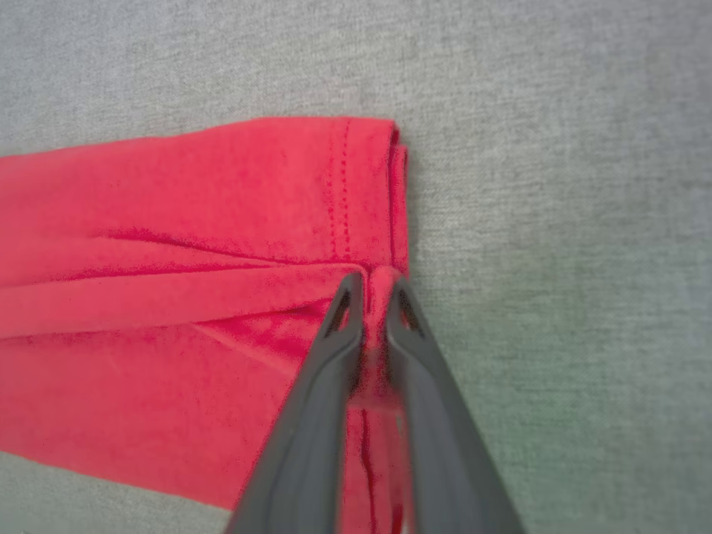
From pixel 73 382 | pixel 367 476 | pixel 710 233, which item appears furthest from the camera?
pixel 73 382

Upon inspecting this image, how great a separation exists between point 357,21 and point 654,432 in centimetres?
15.8

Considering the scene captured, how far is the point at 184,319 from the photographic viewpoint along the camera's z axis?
12.9cm

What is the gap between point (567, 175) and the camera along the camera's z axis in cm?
10.2

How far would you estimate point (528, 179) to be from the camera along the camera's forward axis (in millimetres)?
105

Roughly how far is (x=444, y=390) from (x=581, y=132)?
0.086m

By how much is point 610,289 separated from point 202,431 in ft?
0.476

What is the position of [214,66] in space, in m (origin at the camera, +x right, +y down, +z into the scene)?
(-0.055, -0.078, 0.142)

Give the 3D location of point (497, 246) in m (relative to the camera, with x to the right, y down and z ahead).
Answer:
(0.042, -0.006, 0.107)

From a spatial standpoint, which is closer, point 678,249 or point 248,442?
point 678,249

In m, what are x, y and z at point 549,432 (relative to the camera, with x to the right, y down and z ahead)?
(0.056, 0.048, 0.103)

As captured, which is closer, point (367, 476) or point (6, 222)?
point (367, 476)

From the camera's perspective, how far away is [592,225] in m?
0.100

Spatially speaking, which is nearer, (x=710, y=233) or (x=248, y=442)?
(x=710, y=233)

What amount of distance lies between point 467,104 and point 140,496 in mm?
203

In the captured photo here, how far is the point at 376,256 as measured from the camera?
0.110 m

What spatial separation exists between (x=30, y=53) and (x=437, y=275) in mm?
239

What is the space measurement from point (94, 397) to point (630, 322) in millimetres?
199

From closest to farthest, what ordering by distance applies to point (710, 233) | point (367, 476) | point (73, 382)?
1. point (710, 233)
2. point (367, 476)
3. point (73, 382)

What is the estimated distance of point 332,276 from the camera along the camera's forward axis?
0.112 m

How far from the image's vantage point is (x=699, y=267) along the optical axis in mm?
91

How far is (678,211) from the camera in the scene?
0.093 metres

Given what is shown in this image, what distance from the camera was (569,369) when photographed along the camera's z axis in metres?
0.101
